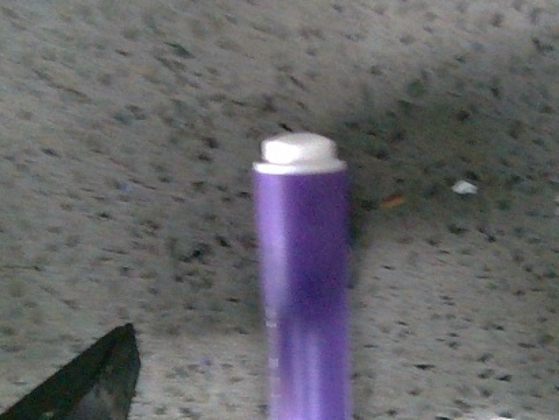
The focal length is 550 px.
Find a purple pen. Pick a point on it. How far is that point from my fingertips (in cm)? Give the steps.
Where the fingertips would meet: at (350, 350), depth ≈ 10.2 cm
Purple pen: at (300, 179), depth ≈ 9.0 cm
Ahead = object depth − fingertip depth = 9.0 − 10.2 = -1.2 cm
Right of the fingertips ≈ -0.9 cm
Down from the fingertips ≈ -3.1 cm
Distance = √(ahead² + right² + down²) = √((-1.2)² + (-0.9)² + (-3.1)²) = 3.4 cm
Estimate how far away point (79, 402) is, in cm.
7.7
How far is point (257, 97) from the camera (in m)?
0.098
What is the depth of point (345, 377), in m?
0.100
